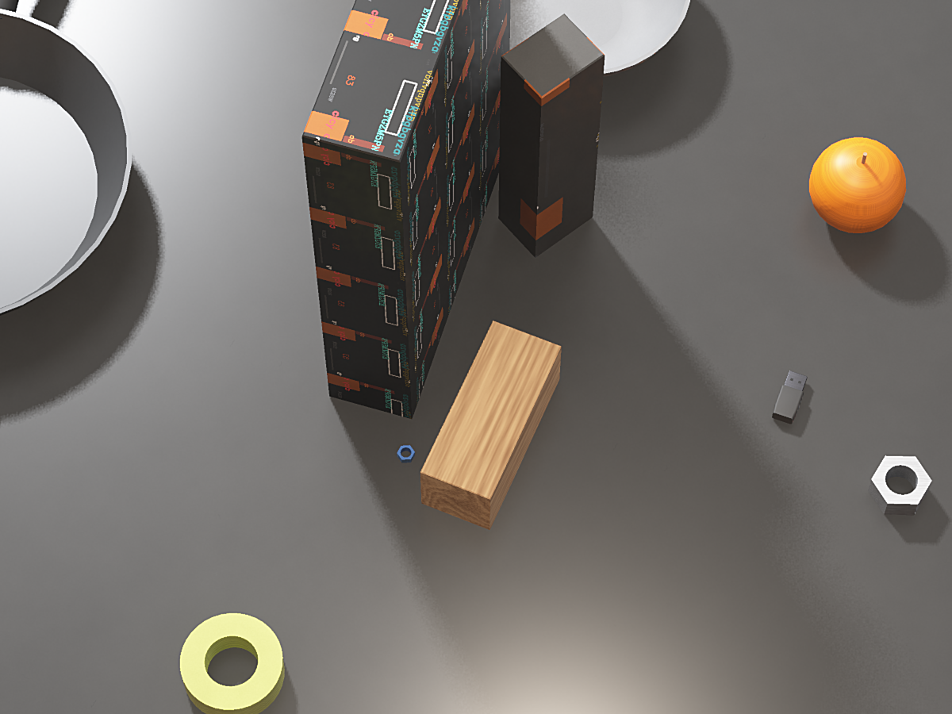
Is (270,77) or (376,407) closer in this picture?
(376,407)

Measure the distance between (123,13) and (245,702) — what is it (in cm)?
51.2

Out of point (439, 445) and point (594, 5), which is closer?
point (439, 445)

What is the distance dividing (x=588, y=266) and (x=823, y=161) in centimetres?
16.5

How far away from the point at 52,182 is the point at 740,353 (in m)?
0.462

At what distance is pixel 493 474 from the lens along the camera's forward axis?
1.648 metres

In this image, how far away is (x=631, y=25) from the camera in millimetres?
1847

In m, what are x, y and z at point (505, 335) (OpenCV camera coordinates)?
(0.018, -0.013, 1.692)

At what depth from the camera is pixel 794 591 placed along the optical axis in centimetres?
166.4

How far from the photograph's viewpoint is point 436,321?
1.709 m

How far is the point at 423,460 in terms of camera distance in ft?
5.590

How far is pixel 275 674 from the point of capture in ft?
5.311

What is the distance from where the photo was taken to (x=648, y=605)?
5.444 ft

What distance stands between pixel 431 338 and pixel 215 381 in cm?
14.2

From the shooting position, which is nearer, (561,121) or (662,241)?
(561,121)

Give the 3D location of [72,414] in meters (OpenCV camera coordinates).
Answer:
(-0.253, 0.036, 1.718)

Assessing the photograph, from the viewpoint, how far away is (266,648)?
162.6 cm
